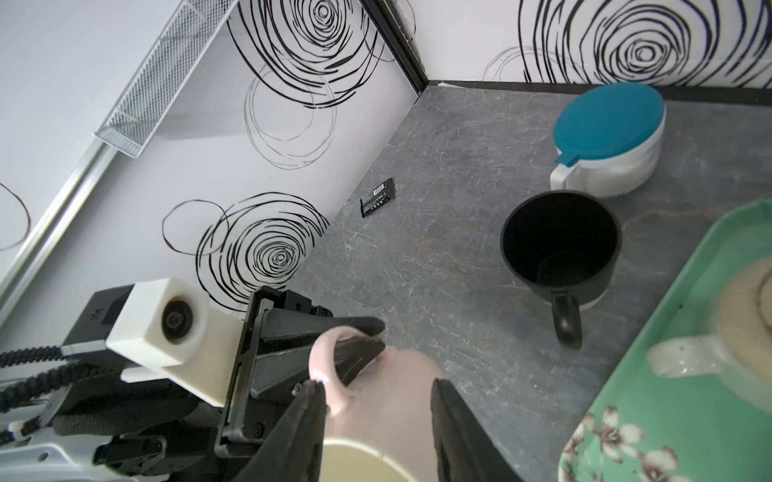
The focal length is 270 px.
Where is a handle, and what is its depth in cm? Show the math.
Location: (567, 317)
Edges: (563, 293), (570, 348)
Size in pixels = √((570 − 563)² + (348 − 293)²) = 55 px
Physical size ≈ 4.3 cm
Distance from the camera = focal length × physical size / size in pixels = 270 × 4.3 / 55 = 21.1 cm
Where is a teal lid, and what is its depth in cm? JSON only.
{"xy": [615, 114], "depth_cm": 26.3}
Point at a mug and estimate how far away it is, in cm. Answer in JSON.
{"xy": [561, 235], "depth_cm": 28.9}
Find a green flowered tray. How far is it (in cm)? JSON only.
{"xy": [660, 430], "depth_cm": 21.5}
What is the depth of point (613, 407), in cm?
23.6
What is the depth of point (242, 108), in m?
0.525
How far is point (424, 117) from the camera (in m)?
0.590
